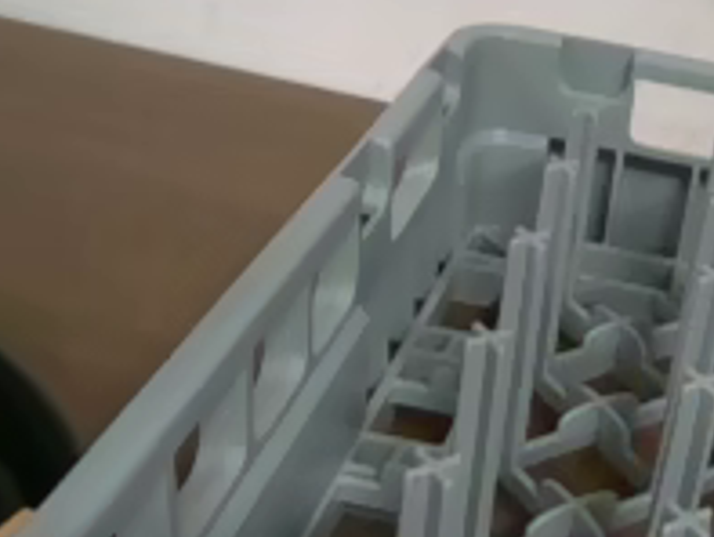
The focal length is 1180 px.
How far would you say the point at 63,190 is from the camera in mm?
550

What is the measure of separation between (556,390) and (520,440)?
0.030 meters

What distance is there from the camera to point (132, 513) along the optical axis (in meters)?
0.234

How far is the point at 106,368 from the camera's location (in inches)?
17.01

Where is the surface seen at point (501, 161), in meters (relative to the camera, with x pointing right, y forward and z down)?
(0.061, 0.482, -0.044)

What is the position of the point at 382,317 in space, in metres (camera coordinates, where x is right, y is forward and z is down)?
(0.010, 0.383, 0.016)

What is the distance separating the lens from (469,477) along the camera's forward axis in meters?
0.318

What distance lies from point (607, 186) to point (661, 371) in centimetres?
9.8

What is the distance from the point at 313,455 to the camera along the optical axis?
332 mm

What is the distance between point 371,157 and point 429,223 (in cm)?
8.1

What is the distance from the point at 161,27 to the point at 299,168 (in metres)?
0.164

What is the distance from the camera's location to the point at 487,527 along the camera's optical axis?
330mm

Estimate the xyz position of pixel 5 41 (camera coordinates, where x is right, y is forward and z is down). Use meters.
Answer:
(-0.184, 0.698, -0.123)

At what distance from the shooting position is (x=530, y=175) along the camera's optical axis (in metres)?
0.483

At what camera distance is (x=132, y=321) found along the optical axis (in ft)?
1.512

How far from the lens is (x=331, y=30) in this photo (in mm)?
654
